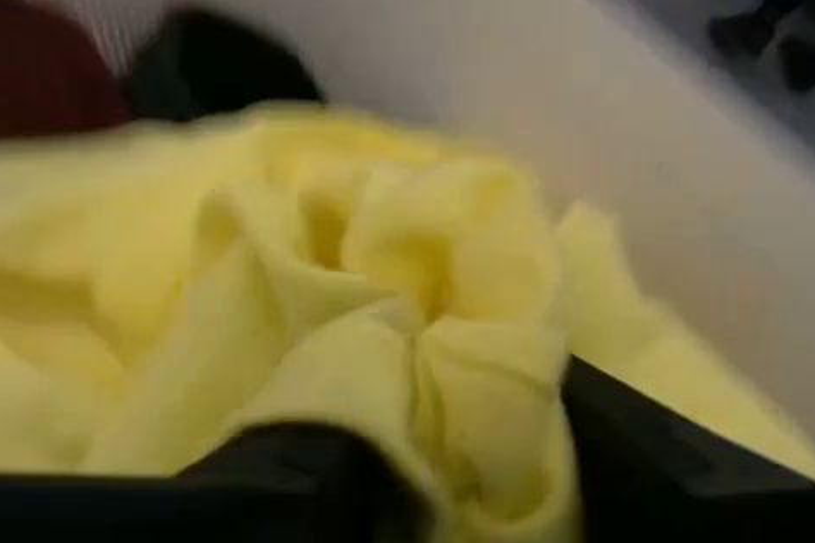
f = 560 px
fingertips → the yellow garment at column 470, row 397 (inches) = 1.4
